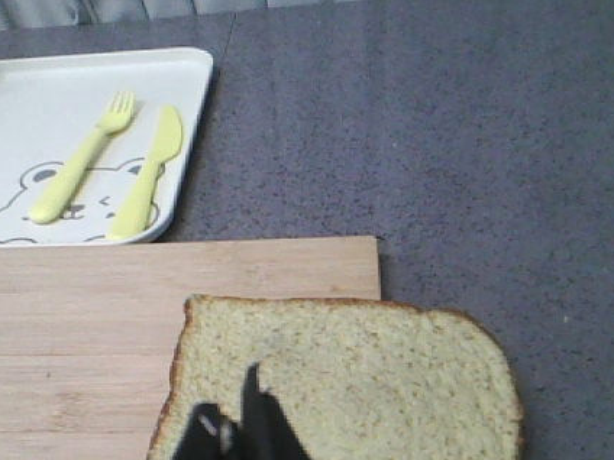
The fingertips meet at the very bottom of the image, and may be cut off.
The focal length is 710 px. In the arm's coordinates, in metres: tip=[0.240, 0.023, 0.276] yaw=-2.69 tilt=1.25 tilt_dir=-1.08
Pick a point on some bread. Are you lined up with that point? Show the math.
Bread: at (397, 398)
Spot straight below the gripper: below the image
Offset right in the image ≈ 0.046 m
Offset up in the image ≈ 0.118 m
Image right, in the arm's axes = (cos(yaw), sin(yaw)) = (cos(-2.69), sin(-2.69)) = (-0.900, -0.436)
Image up, in the arm's axes = (-sin(yaw), cos(yaw)) = (0.436, -0.900)
Move = offset right × image right + offset up × image up = 0.046 × (-0.900, -0.436) + 0.118 × (0.436, -0.900) = (0.010, -0.126) m
New position = tip + move = (0.240, 0.023) + (0.010, -0.126) = (0.250, -0.103) m
Distance to move = √(0.010² + (-0.126)²) = 0.126 m
Lined up (within 0.02 m)? 0.126 ≥ 0.02, so no
